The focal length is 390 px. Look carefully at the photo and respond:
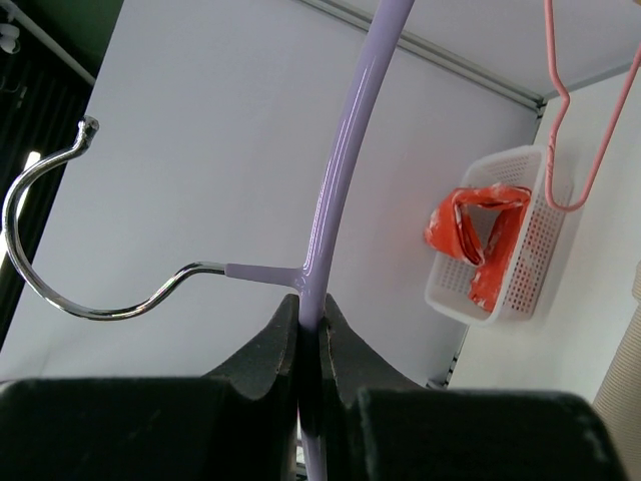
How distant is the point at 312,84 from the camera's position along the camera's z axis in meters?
0.86

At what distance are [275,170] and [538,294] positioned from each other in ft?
1.89

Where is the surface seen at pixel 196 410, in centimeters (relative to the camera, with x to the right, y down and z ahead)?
(-1.0, 1.4, 3.2)

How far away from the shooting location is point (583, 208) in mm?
693

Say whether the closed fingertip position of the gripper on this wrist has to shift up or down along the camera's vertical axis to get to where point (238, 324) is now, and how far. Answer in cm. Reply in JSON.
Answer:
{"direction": "down", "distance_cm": 15.9}

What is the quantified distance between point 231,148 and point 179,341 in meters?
0.43

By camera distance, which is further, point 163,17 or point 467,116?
point 467,116

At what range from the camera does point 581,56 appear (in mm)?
746

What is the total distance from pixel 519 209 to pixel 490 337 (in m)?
0.27

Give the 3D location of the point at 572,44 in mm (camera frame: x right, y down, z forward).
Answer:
(469, -371, 722)

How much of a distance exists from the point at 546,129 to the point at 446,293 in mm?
426

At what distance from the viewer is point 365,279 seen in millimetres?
925

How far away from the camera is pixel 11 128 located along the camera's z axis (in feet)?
7.84

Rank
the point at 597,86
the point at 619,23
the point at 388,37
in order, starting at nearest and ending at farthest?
the point at 388,37 → the point at 619,23 → the point at 597,86

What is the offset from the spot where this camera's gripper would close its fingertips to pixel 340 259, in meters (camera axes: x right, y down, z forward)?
(0.049, 0.015, 0.760)

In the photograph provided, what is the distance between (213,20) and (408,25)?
1.362 feet

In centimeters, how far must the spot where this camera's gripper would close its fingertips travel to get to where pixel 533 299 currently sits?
69.3

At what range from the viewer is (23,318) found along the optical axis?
2.601 ft

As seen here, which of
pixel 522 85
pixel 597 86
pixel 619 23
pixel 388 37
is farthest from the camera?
pixel 522 85

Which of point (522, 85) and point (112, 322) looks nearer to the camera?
point (112, 322)

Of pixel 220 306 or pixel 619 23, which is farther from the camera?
pixel 220 306

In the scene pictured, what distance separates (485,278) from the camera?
82.3cm

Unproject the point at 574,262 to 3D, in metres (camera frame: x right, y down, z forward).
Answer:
(0.441, 0.031, 0.674)

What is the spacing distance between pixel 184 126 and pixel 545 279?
771 millimetres

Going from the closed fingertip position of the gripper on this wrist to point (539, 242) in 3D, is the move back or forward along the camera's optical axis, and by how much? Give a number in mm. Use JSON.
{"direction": "forward", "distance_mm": 549}

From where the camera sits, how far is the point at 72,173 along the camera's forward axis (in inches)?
30.89

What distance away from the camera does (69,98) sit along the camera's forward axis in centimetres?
275.1
